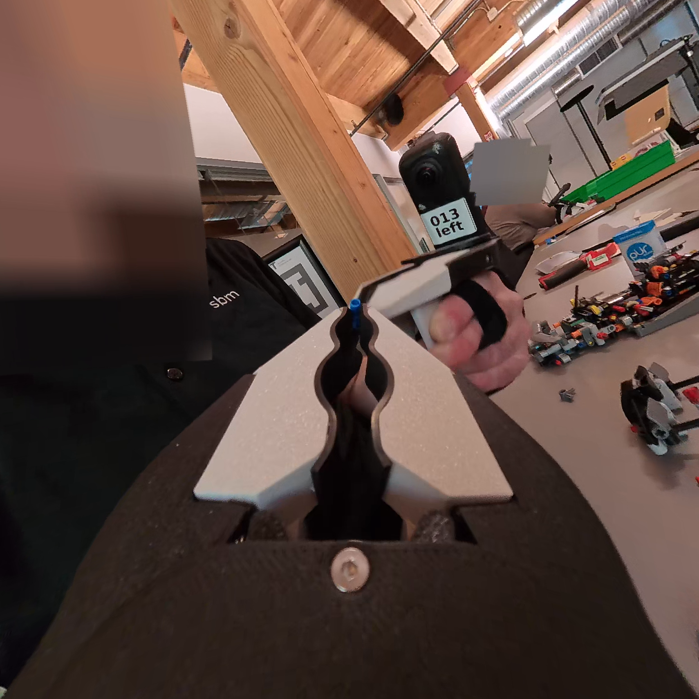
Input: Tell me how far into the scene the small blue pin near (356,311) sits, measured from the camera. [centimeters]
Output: 13.1 centimeters
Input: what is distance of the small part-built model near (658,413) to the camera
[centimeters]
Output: 20.4 centimeters
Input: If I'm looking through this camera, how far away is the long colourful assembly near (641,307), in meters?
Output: 0.355 meters
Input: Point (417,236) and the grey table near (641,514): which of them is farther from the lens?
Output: point (417,236)
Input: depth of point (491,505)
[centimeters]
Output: 6.3 centimeters
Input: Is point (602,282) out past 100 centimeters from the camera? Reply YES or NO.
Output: NO
